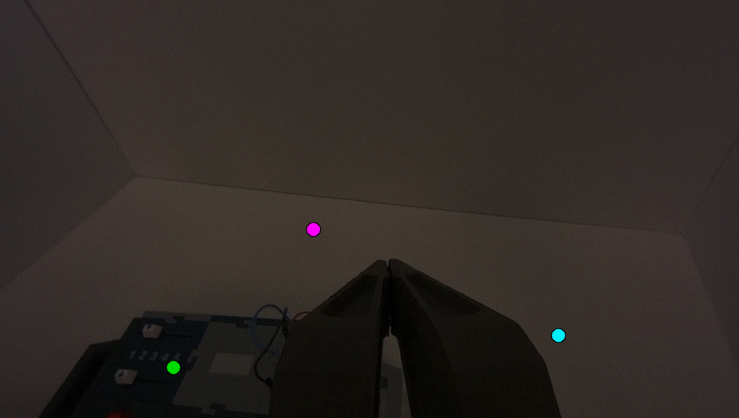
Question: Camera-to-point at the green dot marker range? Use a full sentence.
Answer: The range from the camera to the point at the green dot marker is 42.6 cm.

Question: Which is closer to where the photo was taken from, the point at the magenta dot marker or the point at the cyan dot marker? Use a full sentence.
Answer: In this photo, of the point at the magenta dot marker and the point at the cyan dot marker, the one closer to the camera is the point at the cyan dot marker.

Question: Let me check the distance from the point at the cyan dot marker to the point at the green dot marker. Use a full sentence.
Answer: Taking depth into account, the point at the cyan dot marker and the point at the green dot marker are 47.9 cm apart.

